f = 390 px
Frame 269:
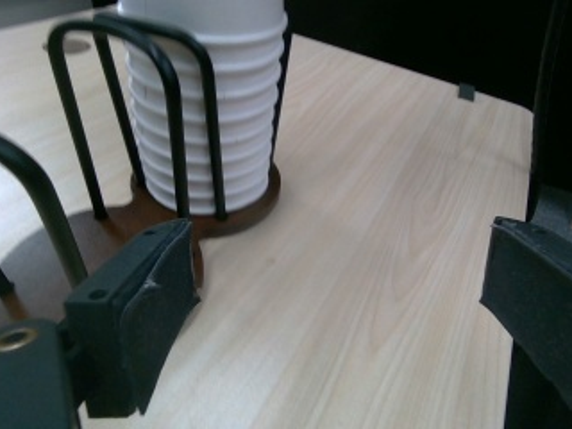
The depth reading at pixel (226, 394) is 0.185 metres.
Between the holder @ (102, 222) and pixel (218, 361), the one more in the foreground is pixel (218, 361).
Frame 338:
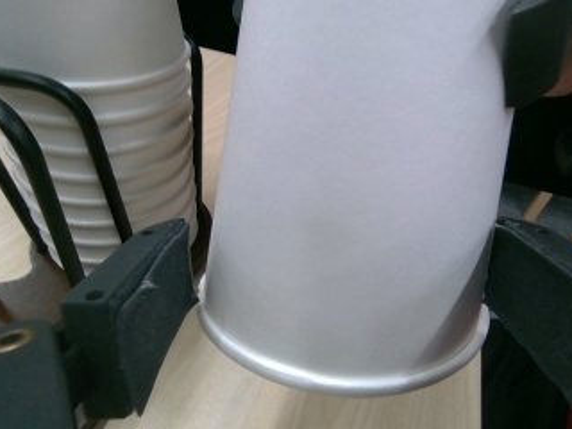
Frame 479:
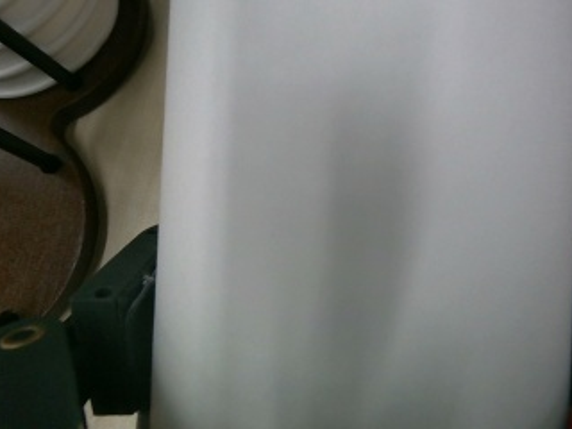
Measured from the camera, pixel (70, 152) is 0.168 metres away.
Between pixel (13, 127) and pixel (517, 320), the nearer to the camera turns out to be pixel (517, 320).
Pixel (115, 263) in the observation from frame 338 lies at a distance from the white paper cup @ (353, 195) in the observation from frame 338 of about 0.047 metres.
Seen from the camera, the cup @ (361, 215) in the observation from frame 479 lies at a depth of 0.057 metres.
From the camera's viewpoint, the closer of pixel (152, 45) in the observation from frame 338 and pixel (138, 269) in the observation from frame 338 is pixel (138, 269) in the observation from frame 338.
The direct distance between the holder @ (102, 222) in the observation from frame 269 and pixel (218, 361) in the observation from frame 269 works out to 0.114 metres.
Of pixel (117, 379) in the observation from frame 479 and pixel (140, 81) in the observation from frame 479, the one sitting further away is pixel (140, 81) in the observation from frame 479.
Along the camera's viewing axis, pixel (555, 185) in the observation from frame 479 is 0.058 metres out.
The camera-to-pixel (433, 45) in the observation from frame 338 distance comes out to 0.064 metres.
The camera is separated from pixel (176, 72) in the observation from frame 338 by 0.173 metres.
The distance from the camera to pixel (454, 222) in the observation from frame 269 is 0.297 metres.
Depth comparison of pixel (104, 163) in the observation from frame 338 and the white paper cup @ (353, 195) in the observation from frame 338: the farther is pixel (104, 163) in the observation from frame 338.
